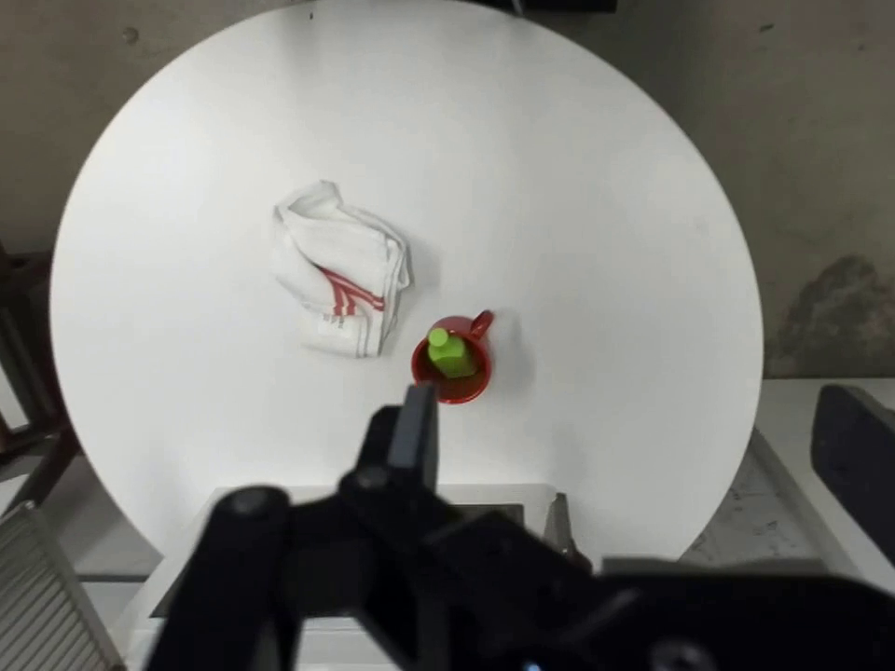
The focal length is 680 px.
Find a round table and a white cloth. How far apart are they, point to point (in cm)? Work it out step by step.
Round table: at (605, 232), depth ~ 57.4 cm
White cloth: at (344, 256), depth ~ 55.8 cm
Offset across the image ~ 21.7 cm
Depth offset = 57.4 - 55.8 = 1.6 cm
Straight-line distance = sqrt(offset across the image**2 + depth offset**2) = sqrt(21.7**2 + 1.6**2) = 21.8 cm
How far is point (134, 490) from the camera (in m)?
0.708
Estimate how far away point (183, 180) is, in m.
0.575
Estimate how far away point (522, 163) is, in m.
0.557
